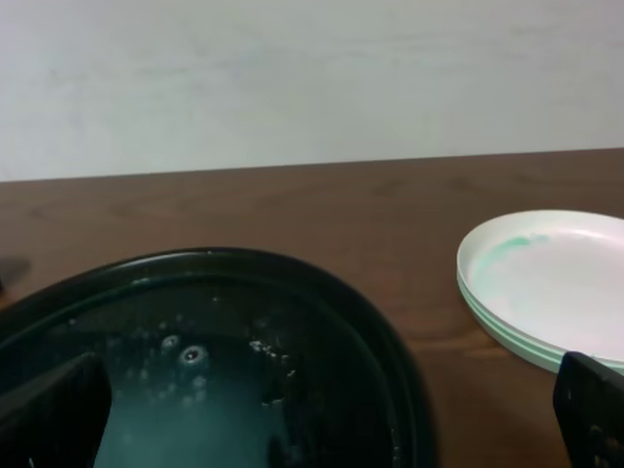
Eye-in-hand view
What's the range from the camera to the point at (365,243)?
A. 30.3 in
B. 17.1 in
B
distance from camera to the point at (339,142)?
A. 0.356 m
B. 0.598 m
B
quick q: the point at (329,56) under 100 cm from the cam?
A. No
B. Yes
B
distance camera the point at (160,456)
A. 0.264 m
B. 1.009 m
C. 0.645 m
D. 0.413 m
A
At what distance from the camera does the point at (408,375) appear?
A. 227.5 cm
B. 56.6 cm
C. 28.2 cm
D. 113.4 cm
C
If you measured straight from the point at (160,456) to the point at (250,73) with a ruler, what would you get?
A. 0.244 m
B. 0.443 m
B
